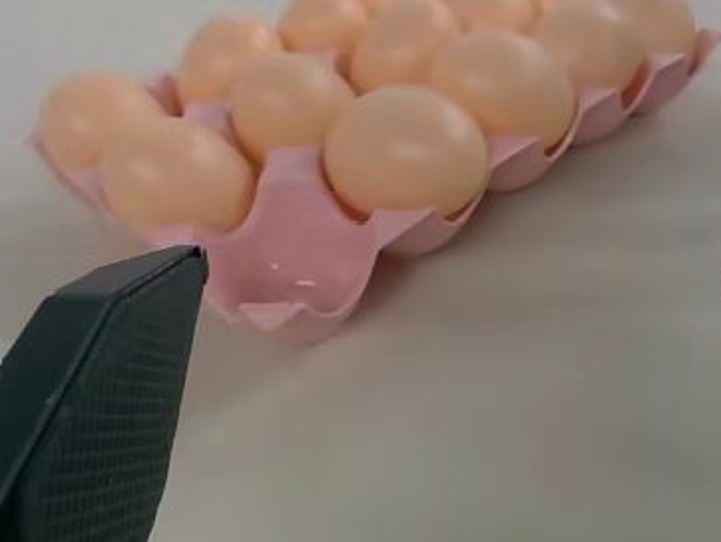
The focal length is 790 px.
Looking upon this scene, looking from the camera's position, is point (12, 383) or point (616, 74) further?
point (616, 74)

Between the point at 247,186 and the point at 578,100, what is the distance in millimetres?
107

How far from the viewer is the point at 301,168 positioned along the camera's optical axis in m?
0.21

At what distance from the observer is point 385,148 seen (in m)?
0.21

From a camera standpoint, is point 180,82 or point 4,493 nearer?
point 4,493

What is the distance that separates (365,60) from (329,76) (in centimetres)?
2.3

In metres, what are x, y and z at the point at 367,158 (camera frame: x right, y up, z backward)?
(0.002, 0.031, -0.215)

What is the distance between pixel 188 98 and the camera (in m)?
0.26

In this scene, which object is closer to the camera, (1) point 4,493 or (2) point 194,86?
(1) point 4,493

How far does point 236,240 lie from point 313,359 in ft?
0.13

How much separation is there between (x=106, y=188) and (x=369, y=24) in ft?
0.32

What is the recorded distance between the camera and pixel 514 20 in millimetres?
266

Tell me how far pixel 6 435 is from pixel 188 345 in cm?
3.6

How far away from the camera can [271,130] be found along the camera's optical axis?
8.80 inches

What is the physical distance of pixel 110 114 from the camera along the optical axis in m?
0.23

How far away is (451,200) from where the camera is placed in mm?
213

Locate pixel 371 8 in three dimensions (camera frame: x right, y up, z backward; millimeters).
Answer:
(4, 96, -283)

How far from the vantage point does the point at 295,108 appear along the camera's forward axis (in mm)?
223

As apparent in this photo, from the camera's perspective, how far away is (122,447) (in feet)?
0.25

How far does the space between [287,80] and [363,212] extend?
1.75 inches

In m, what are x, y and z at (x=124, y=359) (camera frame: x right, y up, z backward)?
(-0.022, -0.008, -0.077)
